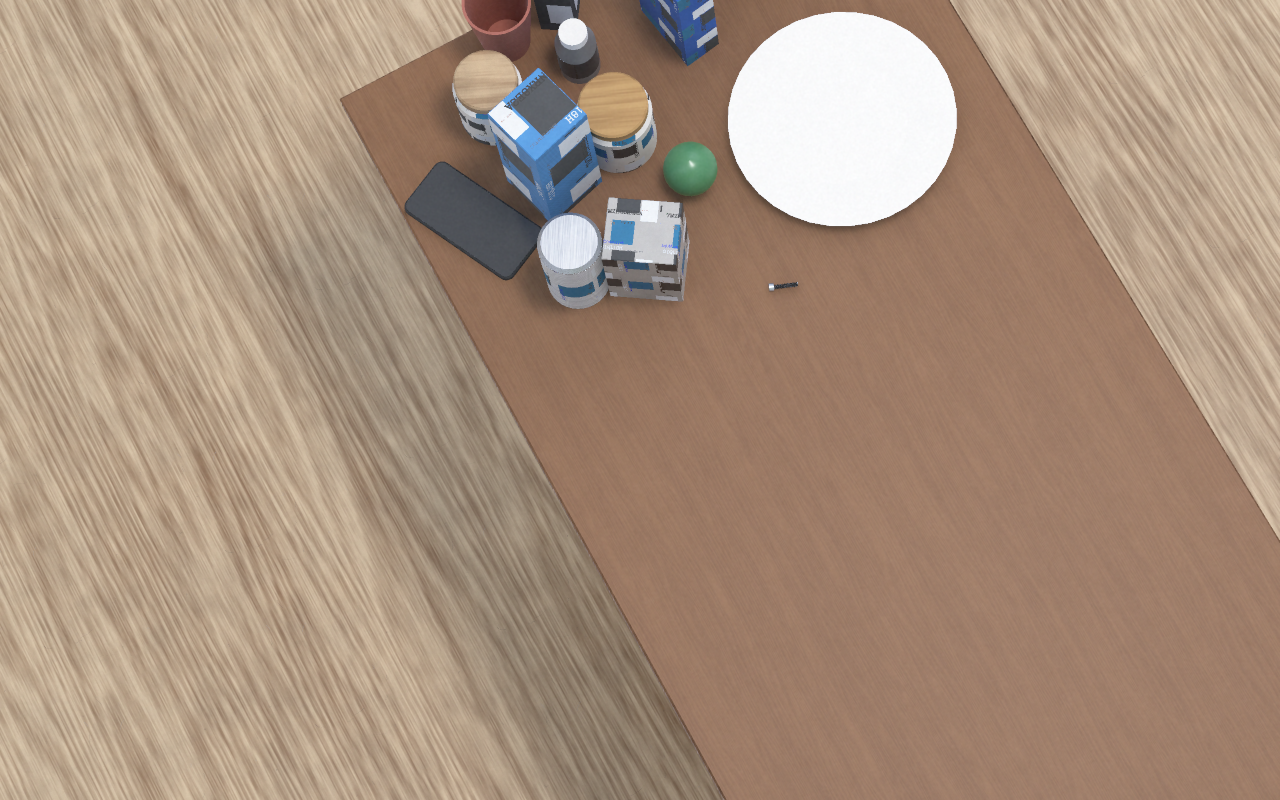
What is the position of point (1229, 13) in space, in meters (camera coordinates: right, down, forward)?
(0.722, -0.473, 4.627)

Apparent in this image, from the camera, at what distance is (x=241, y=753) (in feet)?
14.60

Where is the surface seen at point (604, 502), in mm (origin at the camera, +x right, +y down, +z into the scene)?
(-36, 105, 3868)

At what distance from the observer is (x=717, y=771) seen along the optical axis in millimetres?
3780

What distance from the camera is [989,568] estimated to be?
3.82 m

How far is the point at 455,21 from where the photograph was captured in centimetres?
469.7

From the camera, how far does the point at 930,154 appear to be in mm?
3937

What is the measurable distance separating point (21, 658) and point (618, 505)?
0.98 metres

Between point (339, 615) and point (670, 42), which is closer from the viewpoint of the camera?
point (670, 42)

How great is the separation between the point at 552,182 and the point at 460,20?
2.916 ft

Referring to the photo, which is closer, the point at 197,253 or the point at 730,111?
the point at 730,111

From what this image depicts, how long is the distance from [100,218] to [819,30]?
109.8 cm

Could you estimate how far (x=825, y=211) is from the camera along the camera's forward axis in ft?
12.88

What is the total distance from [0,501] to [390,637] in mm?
508

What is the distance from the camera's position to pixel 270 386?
457.7cm

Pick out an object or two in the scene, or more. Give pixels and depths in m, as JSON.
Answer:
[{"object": "plate", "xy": [842, 119], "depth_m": 3.964}, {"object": "box", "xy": [545, 145], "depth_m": 3.772}]

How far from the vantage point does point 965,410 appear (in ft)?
12.69

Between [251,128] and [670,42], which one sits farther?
[251,128]
